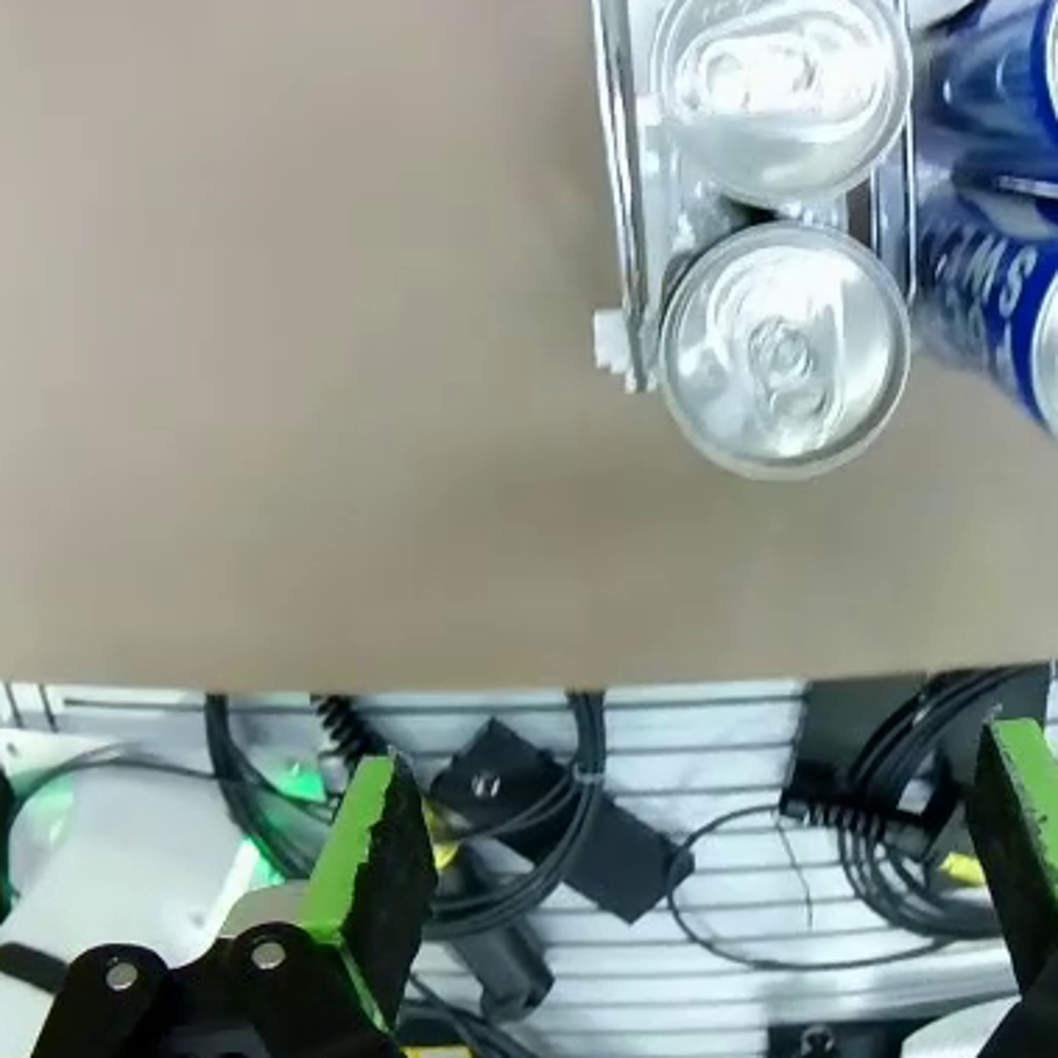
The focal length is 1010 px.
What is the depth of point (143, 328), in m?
0.339
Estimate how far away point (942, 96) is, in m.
0.245
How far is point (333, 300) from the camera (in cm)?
33.3
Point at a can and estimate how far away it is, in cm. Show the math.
Position in the image: (785, 333)
Edges: (784, 221), (784, 478)
Apparent size = 478 - 221 = 257 px
Physical size ≈ 5.4 cm
Depth = focal length × physical size / apparent size = 1010 × 5.4 / 257 = 21.2 cm
